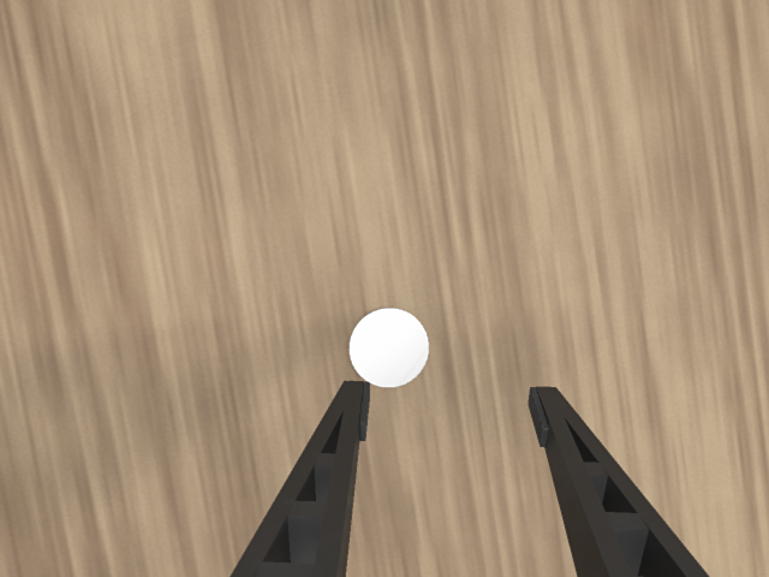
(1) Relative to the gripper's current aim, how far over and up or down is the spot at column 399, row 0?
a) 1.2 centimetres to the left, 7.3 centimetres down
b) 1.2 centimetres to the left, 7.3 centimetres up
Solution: b
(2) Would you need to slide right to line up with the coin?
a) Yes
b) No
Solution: b
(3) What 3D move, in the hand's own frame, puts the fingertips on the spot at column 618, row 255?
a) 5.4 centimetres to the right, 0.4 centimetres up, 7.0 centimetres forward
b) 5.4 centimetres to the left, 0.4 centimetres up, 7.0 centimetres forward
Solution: a
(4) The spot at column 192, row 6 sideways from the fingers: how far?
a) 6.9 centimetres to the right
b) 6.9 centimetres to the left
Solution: b
